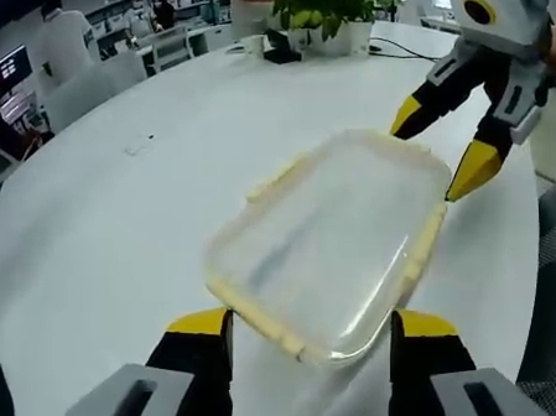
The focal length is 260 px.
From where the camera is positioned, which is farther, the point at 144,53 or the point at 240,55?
the point at 144,53

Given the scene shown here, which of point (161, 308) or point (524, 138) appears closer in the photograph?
point (524, 138)

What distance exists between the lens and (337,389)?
14.0 centimetres

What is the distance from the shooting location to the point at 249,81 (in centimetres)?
57.5

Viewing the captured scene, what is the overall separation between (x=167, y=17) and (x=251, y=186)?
16.344ft

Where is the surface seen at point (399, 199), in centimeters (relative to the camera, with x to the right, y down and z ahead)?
(9.5, -0.6, 19.0)

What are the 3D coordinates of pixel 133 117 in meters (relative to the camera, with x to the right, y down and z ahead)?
(-0.370, -0.216, 0.555)

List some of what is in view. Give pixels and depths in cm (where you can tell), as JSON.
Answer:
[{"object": "clear plastic food container", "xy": [330, 244]}, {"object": "yellow latches", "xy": [426, 244]}, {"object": "white desk", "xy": [131, 195], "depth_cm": 32.2}]

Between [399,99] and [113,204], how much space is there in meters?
0.501

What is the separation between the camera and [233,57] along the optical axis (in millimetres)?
828

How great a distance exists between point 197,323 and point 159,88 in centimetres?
80.8

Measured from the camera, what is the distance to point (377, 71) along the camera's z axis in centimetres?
54.2

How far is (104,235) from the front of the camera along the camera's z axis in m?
0.274

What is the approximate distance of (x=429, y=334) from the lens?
78 mm

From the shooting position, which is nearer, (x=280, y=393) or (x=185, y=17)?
(x=280, y=393)

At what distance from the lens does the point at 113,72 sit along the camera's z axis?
79.7 cm

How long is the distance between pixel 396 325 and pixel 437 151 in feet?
0.939

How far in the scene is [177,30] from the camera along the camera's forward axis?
2580mm
